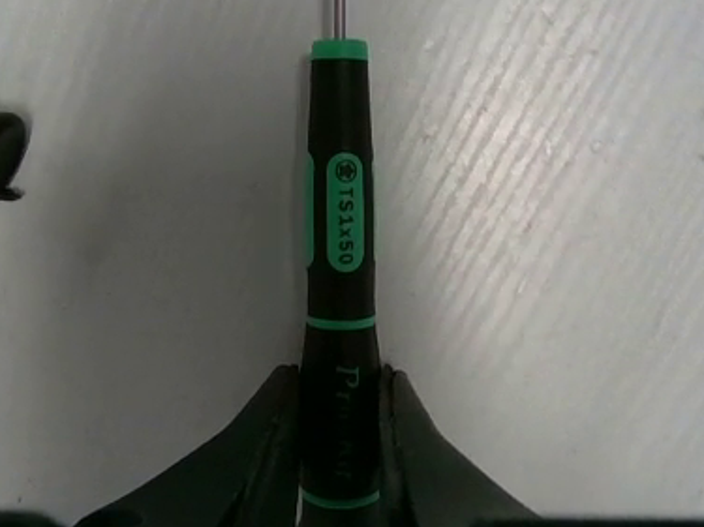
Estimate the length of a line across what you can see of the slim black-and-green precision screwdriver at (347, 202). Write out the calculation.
True size ≈ 1.2 cm
Edges: (306, 202), (372, 202)
Apparent size = 372 − 306 = 66 px
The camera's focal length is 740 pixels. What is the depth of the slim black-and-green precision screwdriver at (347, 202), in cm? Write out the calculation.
Depth = focal length × true size / apparent size = 740 × 1.2 / 66 = 13.5 cm
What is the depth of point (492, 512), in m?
0.08
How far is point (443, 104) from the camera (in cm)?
14.2
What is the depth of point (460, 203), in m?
0.15
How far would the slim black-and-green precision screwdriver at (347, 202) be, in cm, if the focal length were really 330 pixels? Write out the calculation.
Depth = focal length × true size / apparent size = 330 × 1.2 / 66 = 6.0 cm
